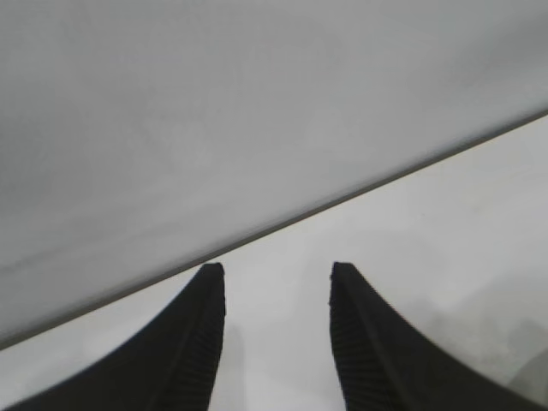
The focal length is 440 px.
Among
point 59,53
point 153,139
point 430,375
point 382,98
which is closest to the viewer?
point 430,375

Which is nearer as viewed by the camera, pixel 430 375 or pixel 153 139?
pixel 430 375

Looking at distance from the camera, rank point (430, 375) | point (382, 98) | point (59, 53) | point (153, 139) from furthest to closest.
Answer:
point (382, 98) → point (153, 139) → point (59, 53) → point (430, 375)

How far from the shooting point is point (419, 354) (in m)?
0.08

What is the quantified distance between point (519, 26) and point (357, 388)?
0.31 m

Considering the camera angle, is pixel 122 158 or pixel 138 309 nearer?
pixel 122 158

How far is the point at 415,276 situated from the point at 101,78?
249mm

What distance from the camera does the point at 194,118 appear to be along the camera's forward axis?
239 mm

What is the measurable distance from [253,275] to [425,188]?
0.538ft

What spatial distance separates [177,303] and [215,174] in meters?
0.19

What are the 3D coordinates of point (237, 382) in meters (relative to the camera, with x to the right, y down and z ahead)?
(-0.025, 0.113, 0.280)

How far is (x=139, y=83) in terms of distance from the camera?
0.673ft

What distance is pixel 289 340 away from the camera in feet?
0.98

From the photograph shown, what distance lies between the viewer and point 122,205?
265 millimetres

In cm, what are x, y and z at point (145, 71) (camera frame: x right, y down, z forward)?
(-5.8, -5.4, 20.2)

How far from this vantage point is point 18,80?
0.588 ft

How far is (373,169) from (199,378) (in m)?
0.31

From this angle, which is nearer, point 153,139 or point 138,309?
point 153,139

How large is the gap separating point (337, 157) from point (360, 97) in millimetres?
58

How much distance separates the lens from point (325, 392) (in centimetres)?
28.4

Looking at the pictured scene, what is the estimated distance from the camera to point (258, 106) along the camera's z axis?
0.26 metres

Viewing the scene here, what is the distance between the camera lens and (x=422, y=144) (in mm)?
389

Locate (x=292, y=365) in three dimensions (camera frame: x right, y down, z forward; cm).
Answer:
(0.9, 10.7, 29.1)
